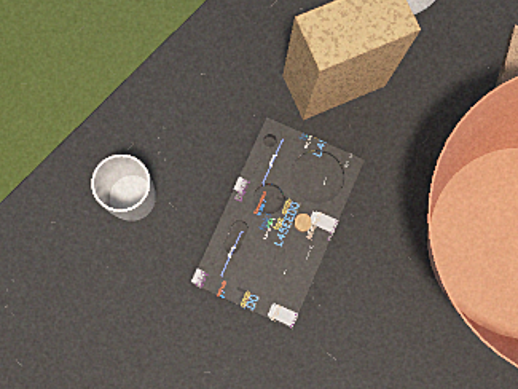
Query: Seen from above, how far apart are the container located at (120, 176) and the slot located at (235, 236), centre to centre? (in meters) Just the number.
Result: 0.106
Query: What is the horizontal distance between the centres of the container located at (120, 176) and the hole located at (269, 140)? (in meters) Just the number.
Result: 0.141
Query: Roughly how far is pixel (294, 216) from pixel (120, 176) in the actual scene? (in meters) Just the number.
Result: 0.167
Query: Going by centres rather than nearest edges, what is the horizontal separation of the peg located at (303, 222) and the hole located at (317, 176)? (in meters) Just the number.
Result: 0.047
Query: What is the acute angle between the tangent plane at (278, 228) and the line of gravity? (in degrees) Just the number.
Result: 90
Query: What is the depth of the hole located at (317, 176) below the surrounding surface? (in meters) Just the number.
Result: 0.006
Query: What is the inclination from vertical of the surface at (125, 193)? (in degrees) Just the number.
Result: 90
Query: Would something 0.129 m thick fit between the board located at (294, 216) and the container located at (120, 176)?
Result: Nope.
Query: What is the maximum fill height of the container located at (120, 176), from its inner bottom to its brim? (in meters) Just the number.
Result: 0.069
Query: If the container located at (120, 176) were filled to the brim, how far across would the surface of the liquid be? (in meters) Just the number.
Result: 0.046
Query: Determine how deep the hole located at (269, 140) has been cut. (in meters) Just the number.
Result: 0.011
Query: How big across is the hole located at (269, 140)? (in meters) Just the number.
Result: 0.013
